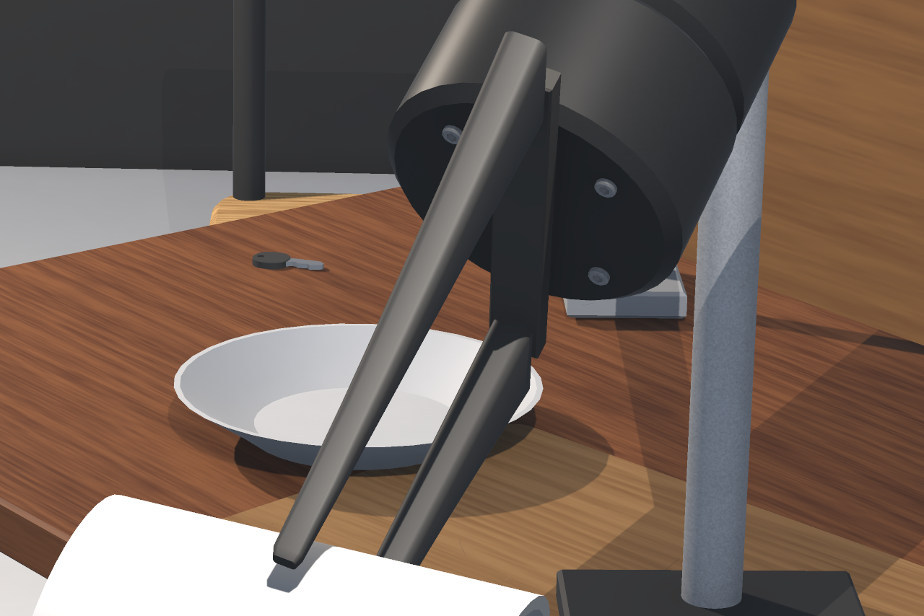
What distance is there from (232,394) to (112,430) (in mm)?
61

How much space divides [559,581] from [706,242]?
17.0 cm

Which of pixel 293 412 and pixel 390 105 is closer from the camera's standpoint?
pixel 293 412

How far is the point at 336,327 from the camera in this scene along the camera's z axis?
1.744 m

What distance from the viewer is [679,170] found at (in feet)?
2.512

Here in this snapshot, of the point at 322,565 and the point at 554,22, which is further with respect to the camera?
the point at 554,22

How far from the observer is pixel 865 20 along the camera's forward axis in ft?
6.635

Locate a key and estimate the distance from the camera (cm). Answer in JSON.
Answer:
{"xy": [283, 261], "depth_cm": 192.3}

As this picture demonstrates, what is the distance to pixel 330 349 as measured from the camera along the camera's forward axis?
173.5 cm

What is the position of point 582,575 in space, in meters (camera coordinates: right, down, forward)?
(0.051, 0.114, 1.467)

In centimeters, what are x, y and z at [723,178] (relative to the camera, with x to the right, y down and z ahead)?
(10.5, -5.2, 137.9)

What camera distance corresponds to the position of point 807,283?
2.102m

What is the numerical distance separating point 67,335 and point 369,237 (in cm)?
24.0

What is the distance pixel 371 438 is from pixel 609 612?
25.1 centimetres

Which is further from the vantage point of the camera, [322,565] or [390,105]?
[390,105]

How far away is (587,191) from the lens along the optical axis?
2.521 feet

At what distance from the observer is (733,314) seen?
139.6 centimetres

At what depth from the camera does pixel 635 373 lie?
1.769 meters
